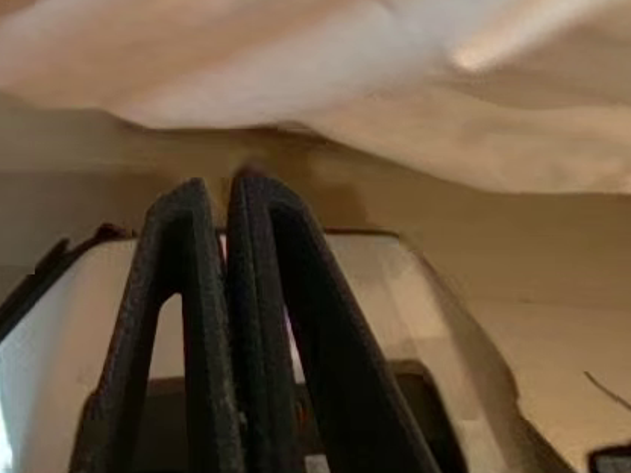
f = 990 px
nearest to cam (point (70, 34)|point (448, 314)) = Point (70, 34).
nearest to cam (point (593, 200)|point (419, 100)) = Point (419, 100).
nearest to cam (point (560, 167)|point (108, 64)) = Point (108, 64).
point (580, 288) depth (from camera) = 116cm.
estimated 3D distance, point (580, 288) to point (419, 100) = 63cm.
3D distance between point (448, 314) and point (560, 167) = 12cm.
